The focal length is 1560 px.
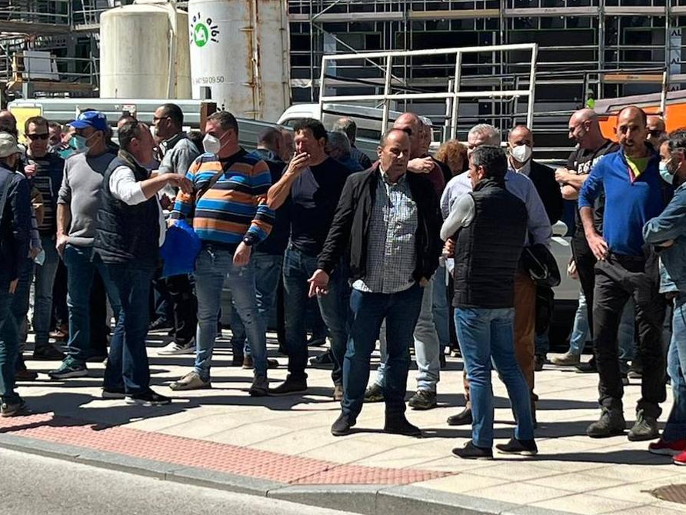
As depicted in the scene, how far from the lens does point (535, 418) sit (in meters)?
10.1

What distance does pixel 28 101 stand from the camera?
2283 centimetres

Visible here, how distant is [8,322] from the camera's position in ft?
35.4

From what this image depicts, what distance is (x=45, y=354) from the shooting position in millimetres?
13526

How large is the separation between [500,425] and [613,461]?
4.64ft

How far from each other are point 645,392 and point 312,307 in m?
4.96

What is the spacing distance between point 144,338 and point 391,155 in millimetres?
2615

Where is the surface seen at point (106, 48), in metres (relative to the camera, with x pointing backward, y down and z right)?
(-29.59, -3.95, -4.47)

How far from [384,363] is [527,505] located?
3158 mm

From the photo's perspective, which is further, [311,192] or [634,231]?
[311,192]

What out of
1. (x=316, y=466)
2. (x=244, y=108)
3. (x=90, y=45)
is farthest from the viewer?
(x=90, y=45)

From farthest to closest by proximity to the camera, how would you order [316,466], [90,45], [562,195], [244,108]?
1. [90,45]
2. [244,108]
3. [562,195]
4. [316,466]

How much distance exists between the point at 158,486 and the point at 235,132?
336cm

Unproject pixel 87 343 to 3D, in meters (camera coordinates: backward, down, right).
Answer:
(-12.68, 0.70, -2.07)

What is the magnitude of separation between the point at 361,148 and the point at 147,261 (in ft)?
28.9

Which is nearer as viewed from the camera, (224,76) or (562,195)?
(562,195)

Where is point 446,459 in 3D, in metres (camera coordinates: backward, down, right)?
(-9.01, 1.17, 0.60)

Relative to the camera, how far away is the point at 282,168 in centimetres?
1249

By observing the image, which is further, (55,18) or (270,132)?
(55,18)

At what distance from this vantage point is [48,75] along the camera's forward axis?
3878cm

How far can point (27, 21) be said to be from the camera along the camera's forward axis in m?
40.1

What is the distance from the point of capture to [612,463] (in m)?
8.78

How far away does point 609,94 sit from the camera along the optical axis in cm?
3292
